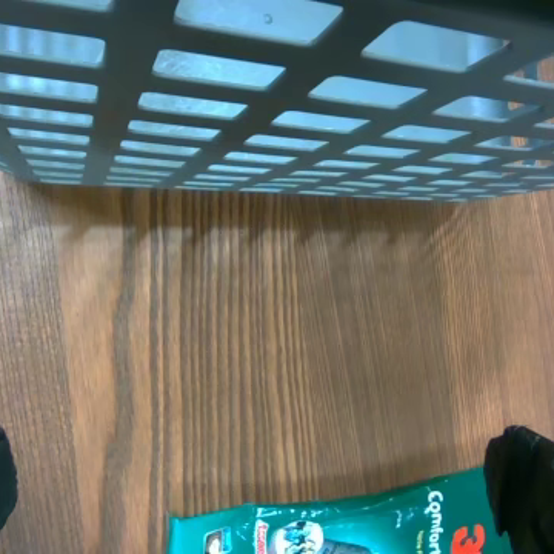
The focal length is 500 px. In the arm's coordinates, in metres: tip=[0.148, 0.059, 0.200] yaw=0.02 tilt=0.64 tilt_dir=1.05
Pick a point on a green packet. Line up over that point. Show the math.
Green packet: at (428, 517)
Spot straight below the gripper: (122, 362)
Error right in the picture ≈ 0.207 m
Error up in the picture ≈ -0.111 m
Picture right, in the arm's axes = (cos(yaw), sin(yaw)) = (cos(0.02), sin(0.02)) = (1.000, 0.020)
Picture up, in the arm's axes = (-sin(yaw), cos(yaw)) = (-0.020, 1.000)
Move = error right × picture right + error up × picture up = 0.207 × (1.000, 0.020) + (-0.111) × (-0.020, 1.000) = (0.209, -0.107) m
Goal = tip + move = (0.148, 0.059) + (0.209, -0.107) = (0.357, -0.048) m
Length of the move = √(0.209² + (-0.107)²) = 0.235 m
Lined up before the move (within 0.02 m)? 0.235 ≥ 0.02, so no
